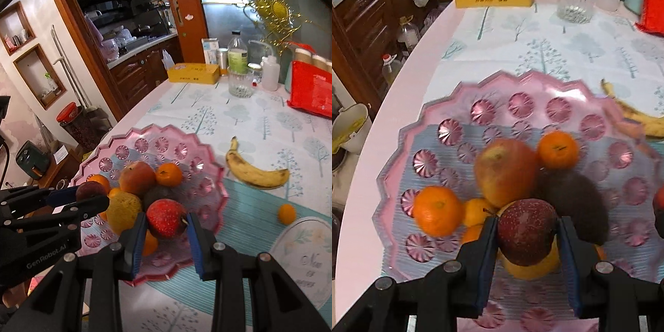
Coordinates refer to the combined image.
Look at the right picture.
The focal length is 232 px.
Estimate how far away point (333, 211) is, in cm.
81.8
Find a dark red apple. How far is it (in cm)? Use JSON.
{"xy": [527, 231], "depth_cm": 10.2}
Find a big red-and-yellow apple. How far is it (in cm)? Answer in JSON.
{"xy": [505, 170], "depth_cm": 20.3}
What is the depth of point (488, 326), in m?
0.153
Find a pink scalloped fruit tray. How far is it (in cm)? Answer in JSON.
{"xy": [436, 122], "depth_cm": 22.8}
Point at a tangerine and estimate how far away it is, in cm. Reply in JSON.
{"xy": [558, 150], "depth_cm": 22.3}
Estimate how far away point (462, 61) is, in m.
0.349
